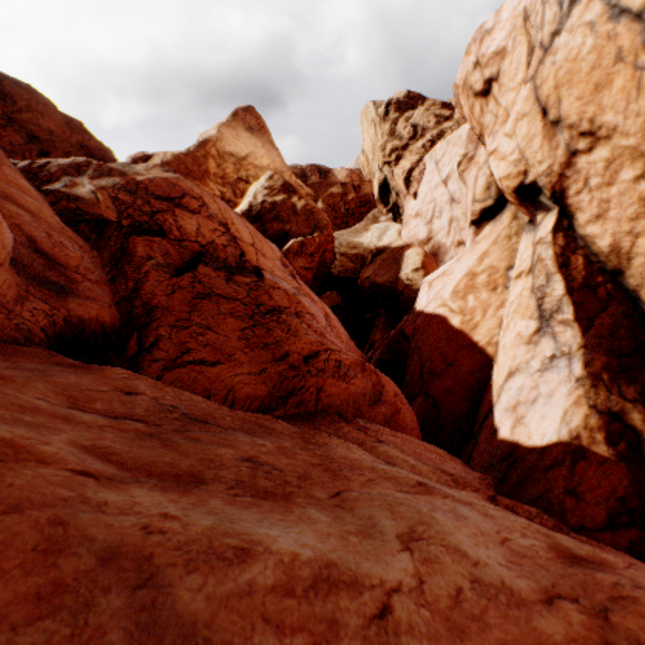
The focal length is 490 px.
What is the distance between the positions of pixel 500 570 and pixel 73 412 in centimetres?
580

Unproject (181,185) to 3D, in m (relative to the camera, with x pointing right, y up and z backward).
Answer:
(-6.02, 5.99, -21.39)

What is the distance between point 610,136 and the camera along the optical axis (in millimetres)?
13244

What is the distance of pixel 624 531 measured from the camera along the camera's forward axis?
1150 centimetres

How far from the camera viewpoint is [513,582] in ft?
18.6

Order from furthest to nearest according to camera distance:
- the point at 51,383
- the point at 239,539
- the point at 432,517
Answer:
the point at 51,383
the point at 432,517
the point at 239,539

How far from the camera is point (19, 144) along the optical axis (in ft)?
104

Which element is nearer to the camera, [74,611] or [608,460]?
[74,611]

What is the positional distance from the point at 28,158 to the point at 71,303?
23818mm

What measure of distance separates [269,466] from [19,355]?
527 cm

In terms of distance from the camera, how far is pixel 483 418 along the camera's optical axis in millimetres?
16605

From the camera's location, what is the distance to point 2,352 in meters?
9.14

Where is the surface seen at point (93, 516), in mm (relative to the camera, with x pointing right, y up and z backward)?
(-1998, -1680, -4655)

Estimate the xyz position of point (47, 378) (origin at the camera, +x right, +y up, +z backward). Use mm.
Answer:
(-4079, -796, -7769)

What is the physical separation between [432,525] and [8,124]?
122ft

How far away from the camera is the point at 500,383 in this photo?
1605 cm

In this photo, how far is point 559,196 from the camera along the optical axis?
15.1m

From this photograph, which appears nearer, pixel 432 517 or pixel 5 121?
pixel 432 517

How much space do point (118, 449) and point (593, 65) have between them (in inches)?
588

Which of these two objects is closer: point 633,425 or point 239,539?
point 239,539

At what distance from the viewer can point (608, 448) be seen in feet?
41.5

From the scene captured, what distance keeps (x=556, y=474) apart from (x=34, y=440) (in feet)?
38.1

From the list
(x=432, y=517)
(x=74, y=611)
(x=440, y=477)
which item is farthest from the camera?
(x=440, y=477)
